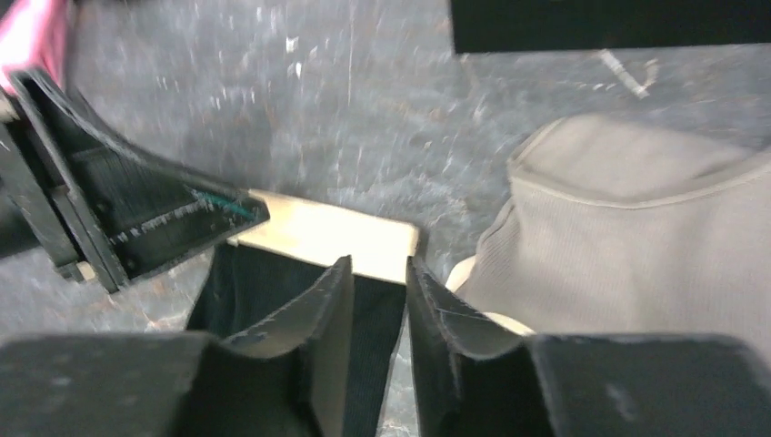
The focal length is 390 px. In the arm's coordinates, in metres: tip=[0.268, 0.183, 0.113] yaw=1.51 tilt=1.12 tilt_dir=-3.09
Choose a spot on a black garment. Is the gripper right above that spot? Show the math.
Black garment: at (255, 279)
Where the gripper would land: (418, 281)
Error right in the image ≈ -0.106 m
Error up in the image ≈ 0.002 m
Image right, in the arm's axes = (cos(yaw), sin(yaw)) = (cos(1.51), sin(1.51)) = (0.061, 0.998)
Image up, in the arm's axes = (-sin(yaw), cos(yaw)) = (-0.998, 0.061)
Move = error right * image right + error up * image up = -0.106 * (0.061, 0.998) + 0.002 * (-0.998, 0.061) = (-0.008, -0.106) m
Goal = tip + move = (0.268, 0.183) + (-0.008, -0.106) = (0.260, 0.077) m
Length of the move = sqrt((-0.008)^2 + (-0.106)^2) = 0.106 m
Lined up (within 0.02 m)? 0.106 >= 0.02, so no
